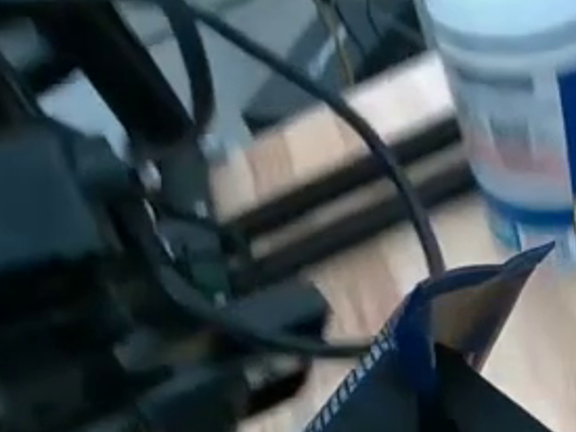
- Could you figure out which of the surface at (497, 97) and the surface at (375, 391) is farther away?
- The surface at (497, 97)
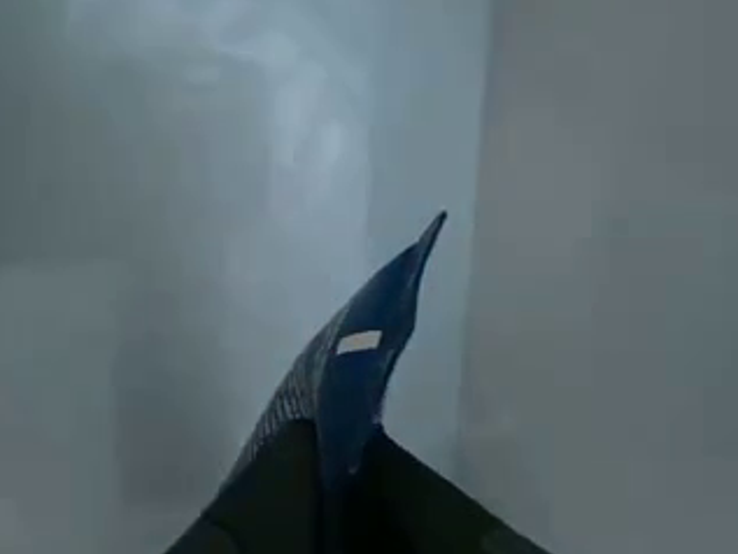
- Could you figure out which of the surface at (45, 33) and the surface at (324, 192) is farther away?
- The surface at (324, 192)
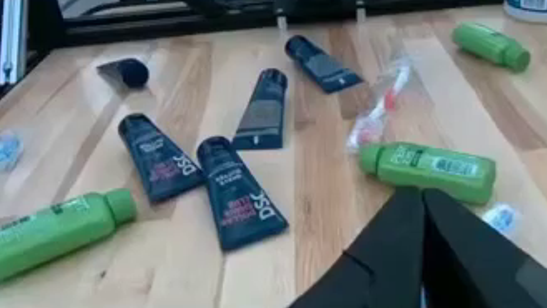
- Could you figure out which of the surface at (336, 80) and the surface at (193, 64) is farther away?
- The surface at (193, 64)
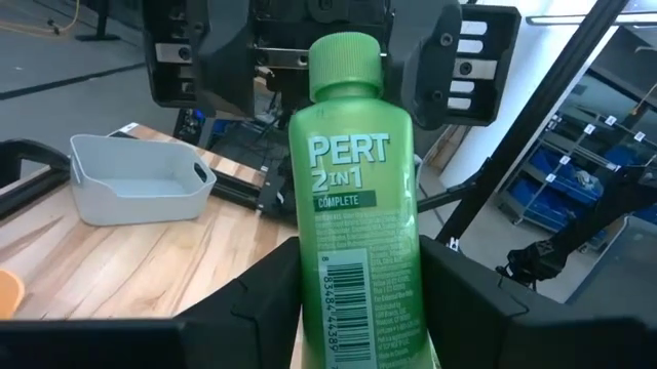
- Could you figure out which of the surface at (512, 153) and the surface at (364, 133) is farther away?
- The surface at (512, 153)
